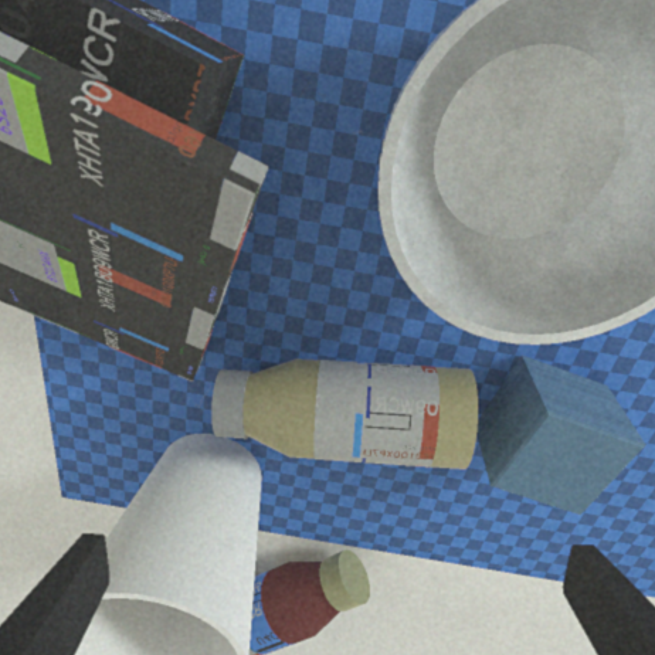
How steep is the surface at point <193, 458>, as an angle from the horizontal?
83 degrees

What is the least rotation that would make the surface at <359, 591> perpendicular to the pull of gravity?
89 degrees

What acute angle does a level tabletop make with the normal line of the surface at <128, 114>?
35 degrees

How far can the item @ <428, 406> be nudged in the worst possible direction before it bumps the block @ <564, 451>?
0.4in

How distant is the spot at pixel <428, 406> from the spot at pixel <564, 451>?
2.2in

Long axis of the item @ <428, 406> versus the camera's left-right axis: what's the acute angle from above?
2 degrees

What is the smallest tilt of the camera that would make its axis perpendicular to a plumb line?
62 degrees

